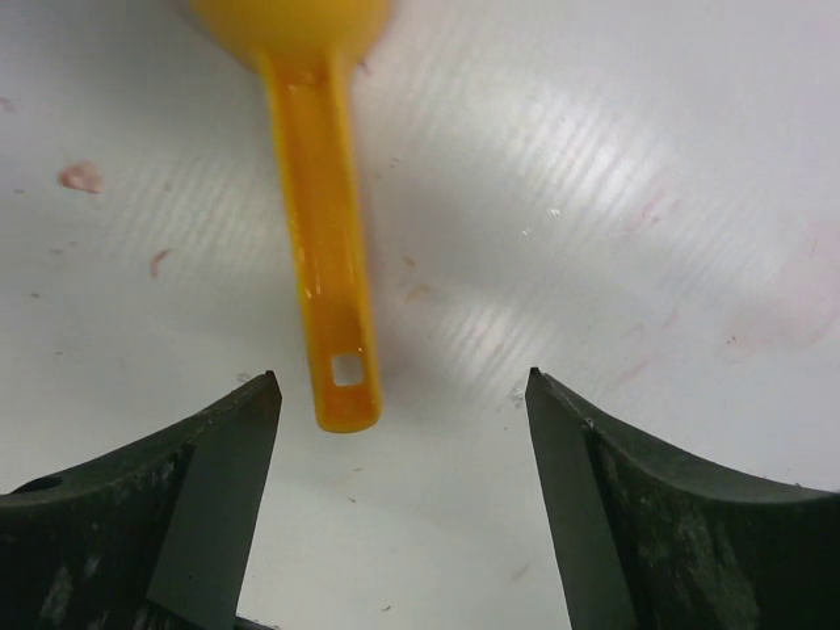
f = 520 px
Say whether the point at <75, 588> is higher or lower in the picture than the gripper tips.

Lower.

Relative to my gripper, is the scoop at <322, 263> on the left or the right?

Left.

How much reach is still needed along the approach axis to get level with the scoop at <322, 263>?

4.2 cm.

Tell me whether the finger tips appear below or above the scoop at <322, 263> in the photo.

Below.

